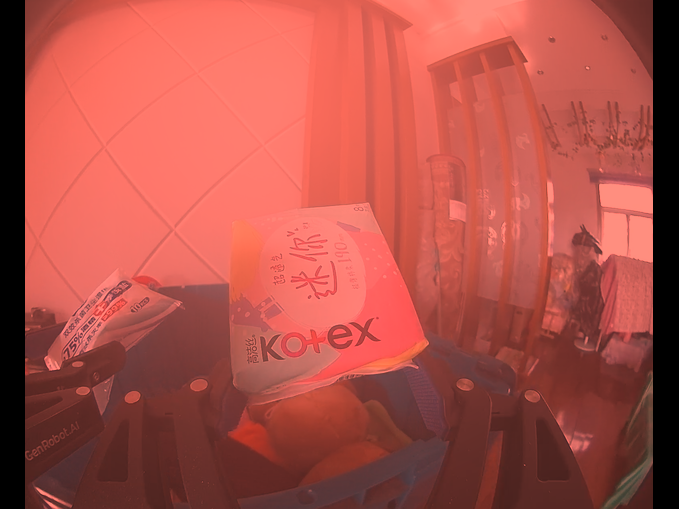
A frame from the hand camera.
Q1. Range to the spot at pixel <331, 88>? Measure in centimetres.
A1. 76.8

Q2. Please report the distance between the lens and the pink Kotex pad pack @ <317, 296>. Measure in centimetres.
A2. 8.7

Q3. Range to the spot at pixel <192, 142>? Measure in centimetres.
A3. 64.8

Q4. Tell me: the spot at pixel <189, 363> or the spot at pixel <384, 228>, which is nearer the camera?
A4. spot at pixel <189, 363>

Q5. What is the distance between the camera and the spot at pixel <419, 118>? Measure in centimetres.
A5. 119.2

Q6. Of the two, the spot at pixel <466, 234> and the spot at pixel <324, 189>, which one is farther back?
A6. spot at pixel <466, 234>

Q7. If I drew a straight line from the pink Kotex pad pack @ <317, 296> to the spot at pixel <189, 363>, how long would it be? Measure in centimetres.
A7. 60.1

